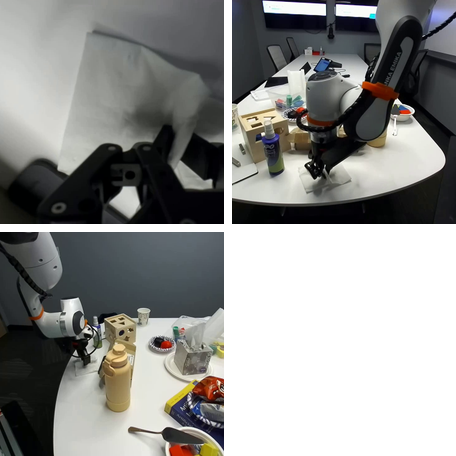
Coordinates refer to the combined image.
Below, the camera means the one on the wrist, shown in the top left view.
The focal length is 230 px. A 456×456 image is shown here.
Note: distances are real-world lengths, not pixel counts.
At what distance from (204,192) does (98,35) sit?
0.107 meters

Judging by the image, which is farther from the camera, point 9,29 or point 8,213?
point 8,213

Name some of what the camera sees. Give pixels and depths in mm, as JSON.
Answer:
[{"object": "white napkin", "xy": [112, 93], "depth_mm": 158}]

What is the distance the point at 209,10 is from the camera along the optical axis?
132 millimetres

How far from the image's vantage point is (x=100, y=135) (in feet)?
0.561

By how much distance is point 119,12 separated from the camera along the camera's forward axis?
0.137 meters

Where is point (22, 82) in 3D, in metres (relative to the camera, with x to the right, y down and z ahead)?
(-0.060, -0.020, 0.161)

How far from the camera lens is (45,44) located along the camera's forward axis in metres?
0.149

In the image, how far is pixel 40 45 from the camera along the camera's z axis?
5.90 inches

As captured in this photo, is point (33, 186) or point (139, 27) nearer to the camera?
point (139, 27)

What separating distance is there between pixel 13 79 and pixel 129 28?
8.5 cm

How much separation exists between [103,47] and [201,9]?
0.207ft

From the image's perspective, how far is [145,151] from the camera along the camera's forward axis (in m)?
0.123

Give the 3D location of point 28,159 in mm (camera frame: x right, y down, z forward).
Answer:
(-65, 38, 185)

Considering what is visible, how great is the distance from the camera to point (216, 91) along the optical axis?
0.491 ft

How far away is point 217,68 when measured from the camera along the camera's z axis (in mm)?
144

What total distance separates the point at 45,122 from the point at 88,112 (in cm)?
3.3
